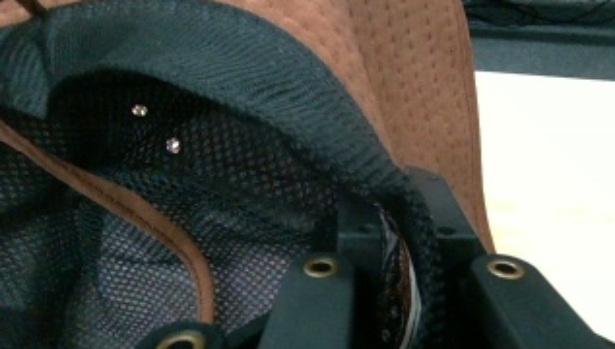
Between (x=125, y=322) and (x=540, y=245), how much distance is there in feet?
0.841

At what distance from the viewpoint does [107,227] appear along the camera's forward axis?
0.590ft

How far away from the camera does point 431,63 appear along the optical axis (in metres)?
0.158

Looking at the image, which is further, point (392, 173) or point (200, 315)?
point (200, 315)

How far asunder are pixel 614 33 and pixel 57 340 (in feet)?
6.615

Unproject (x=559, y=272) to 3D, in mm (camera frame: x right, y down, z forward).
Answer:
(166, 64, 260)

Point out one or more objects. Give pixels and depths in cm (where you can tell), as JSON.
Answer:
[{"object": "thin brown cord", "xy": [144, 218]}, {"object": "crown", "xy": [392, 272], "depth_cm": 7.9}]

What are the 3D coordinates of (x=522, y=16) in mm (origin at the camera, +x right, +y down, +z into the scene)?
(939, -690, 1764)

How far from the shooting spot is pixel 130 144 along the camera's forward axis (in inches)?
6.59

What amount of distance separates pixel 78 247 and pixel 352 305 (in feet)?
0.514

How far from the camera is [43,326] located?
175mm

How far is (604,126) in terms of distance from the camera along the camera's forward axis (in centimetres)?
34.8

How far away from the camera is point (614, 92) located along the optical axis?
37.9 centimetres

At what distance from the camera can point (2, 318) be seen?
0.169 m

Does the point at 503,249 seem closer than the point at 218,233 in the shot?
No

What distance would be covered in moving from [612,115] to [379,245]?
0.387 metres

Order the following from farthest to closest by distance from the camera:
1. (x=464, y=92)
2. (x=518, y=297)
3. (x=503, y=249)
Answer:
(x=503, y=249) → (x=464, y=92) → (x=518, y=297)

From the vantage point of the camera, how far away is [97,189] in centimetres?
16.1
